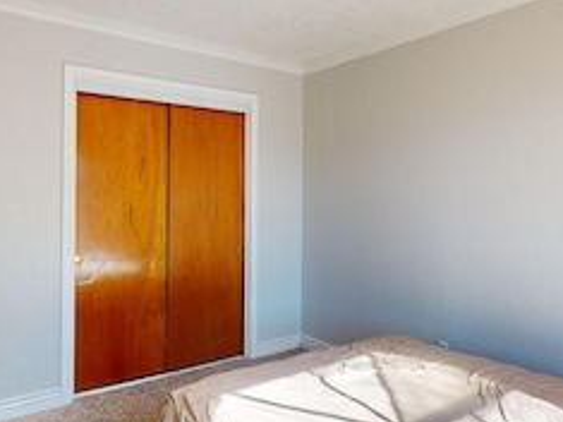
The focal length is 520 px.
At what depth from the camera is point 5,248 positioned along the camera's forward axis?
3338 mm

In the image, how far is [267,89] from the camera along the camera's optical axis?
4.18 meters

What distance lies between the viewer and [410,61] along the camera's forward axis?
10.9 feet

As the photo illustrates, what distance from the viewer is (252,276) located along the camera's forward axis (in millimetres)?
4212

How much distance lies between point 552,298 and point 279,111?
2.58 metres

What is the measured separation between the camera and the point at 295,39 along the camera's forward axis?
3660 millimetres

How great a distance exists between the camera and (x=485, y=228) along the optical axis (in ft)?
9.30

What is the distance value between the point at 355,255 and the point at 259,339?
1069 mm

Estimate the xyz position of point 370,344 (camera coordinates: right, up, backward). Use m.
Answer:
(0.51, -0.70, -2.74)

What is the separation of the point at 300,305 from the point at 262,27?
7.40ft

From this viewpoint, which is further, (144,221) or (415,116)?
(144,221)

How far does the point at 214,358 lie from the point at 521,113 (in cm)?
290

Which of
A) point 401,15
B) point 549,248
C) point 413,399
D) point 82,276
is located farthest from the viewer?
point 82,276

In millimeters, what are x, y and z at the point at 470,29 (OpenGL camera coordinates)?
(1148, 1080, -2890)

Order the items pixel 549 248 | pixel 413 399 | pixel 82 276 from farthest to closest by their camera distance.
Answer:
pixel 82 276 > pixel 549 248 > pixel 413 399

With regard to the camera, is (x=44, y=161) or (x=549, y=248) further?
(x=44, y=161)

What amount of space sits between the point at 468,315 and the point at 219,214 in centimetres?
206

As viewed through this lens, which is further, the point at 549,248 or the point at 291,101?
the point at 291,101

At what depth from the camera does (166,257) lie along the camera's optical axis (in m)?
3.97

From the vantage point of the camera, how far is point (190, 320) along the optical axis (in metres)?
4.09

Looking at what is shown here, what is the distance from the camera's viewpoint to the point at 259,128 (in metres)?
4.17

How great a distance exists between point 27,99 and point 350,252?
2.28m

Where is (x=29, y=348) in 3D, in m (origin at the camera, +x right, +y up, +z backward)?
(-1.42, -0.80, -3.43)
